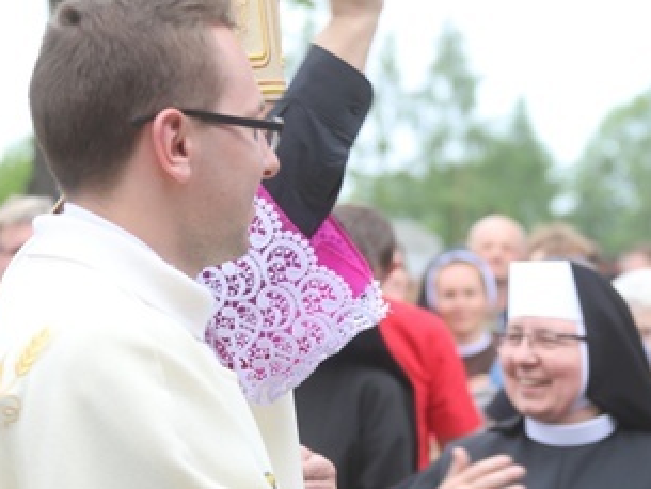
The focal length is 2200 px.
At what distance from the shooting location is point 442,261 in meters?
10.3

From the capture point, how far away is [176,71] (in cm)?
311

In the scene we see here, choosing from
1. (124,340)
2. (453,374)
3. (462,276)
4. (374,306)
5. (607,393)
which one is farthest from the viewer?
(462,276)

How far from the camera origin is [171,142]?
10.2 feet

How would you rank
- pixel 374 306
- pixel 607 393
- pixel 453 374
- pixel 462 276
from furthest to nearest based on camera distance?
pixel 462 276 → pixel 453 374 → pixel 607 393 → pixel 374 306

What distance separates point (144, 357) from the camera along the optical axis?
2951mm

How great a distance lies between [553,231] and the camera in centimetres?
1091

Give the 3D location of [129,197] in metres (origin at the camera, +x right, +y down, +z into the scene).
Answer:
(-0.27, -0.07, 3.13)

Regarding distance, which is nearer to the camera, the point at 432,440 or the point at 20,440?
the point at 20,440

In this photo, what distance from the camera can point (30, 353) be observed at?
9.79 feet

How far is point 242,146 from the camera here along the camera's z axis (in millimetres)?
3159

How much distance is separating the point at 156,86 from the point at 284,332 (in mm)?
967

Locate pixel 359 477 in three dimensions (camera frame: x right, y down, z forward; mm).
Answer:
(105, 723, 6837)

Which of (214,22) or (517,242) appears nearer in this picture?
(214,22)

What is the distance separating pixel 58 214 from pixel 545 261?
9.65 ft

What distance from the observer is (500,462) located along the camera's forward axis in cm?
466

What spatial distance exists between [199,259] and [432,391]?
14.9 ft

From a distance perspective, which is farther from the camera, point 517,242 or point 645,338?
point 517,242

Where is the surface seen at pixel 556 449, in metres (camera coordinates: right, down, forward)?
(0.63, 0.56, 5.99)

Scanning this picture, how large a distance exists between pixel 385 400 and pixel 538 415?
101 cm

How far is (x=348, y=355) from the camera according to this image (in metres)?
6.92

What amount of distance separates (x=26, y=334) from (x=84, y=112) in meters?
0.33

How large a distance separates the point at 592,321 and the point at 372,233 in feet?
6.66
